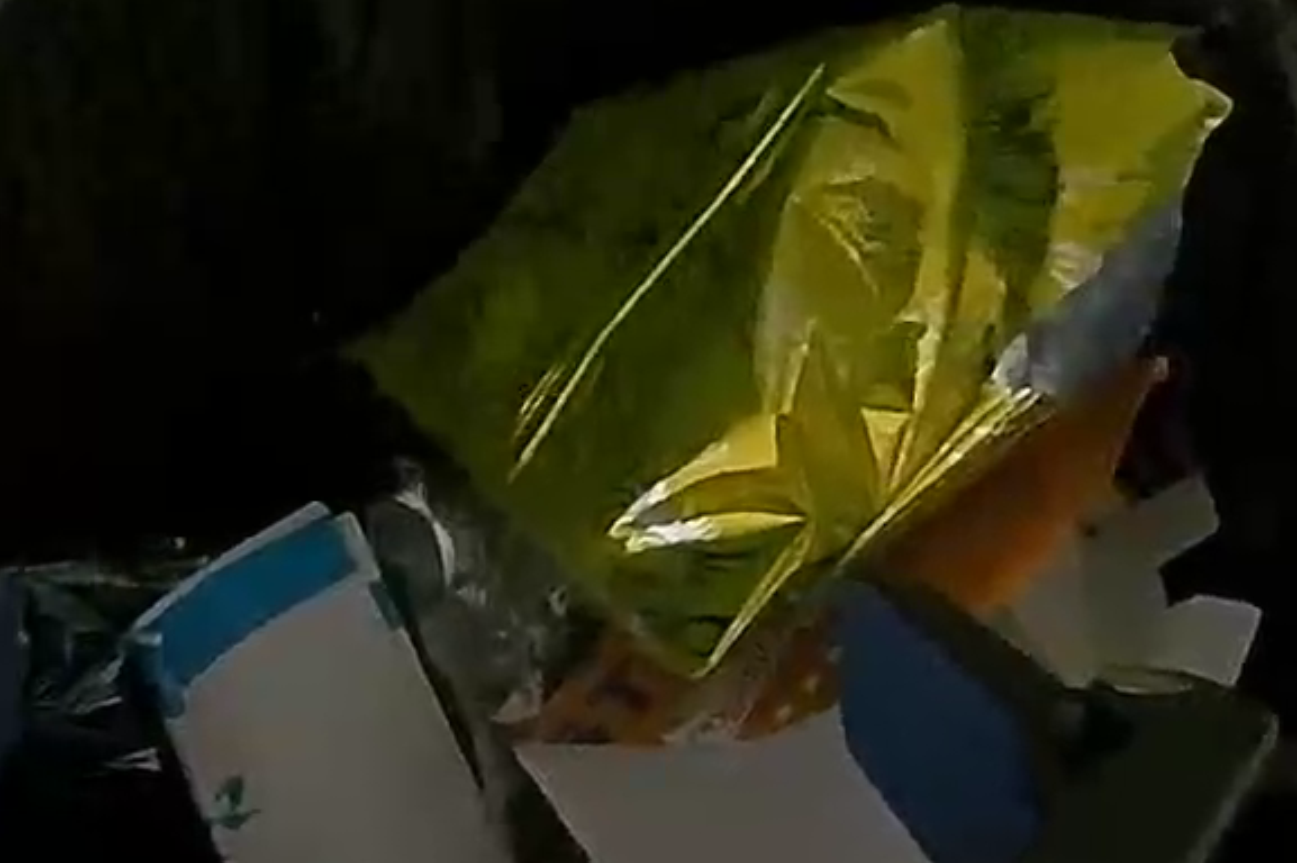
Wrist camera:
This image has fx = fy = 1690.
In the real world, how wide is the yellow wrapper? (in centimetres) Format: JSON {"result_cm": 12.0}
